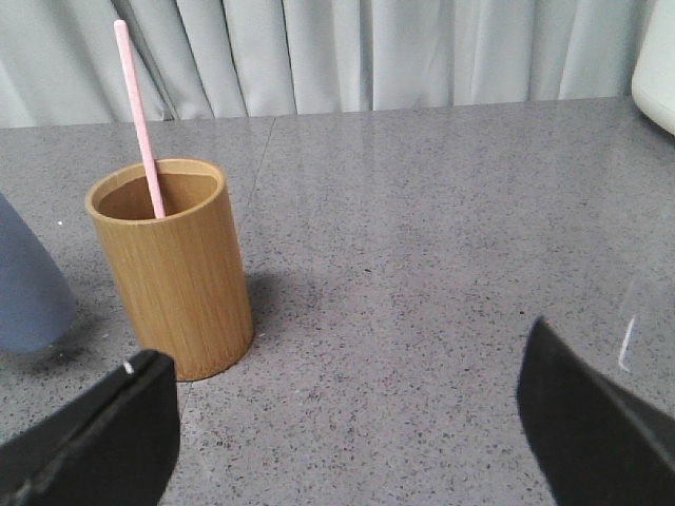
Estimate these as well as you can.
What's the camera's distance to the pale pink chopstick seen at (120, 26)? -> 32.5 cm.
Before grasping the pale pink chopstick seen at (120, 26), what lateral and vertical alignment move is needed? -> Left by 13.7 cm, up by 8.1 cm.
